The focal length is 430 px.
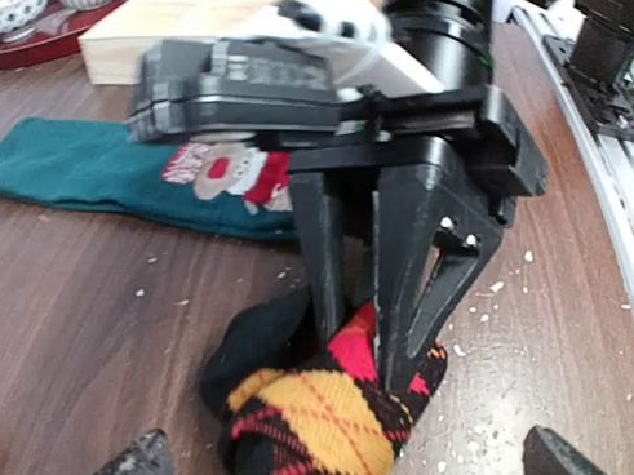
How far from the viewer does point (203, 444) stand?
16.5 cm

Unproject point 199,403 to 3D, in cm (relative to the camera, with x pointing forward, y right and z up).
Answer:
(17.7, -5.2, -7.3)

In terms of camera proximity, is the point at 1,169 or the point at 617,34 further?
the point at 617,34

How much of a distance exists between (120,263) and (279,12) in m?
0.177

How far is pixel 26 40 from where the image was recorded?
454 millimetres

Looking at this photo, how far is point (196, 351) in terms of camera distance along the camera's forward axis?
193 millimetres

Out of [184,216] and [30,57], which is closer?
[184,216]

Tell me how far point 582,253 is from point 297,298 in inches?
6.99

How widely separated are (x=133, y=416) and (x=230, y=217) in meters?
0.116

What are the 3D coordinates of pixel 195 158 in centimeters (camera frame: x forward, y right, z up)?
(26.4, -7.7, 5.0)

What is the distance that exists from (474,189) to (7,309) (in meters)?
0.247

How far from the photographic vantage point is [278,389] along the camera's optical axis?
5.38 inches

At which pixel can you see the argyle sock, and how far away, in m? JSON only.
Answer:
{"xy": [313, 417], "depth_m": 0.126}

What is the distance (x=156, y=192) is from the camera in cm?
24.3

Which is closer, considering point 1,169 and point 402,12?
point 402,12

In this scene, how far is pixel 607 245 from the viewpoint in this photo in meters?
0.235

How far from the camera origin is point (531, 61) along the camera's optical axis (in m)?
0.400

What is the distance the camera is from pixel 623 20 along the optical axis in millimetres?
280

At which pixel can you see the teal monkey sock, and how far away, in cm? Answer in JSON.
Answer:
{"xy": [89, 173], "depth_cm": 25.5}
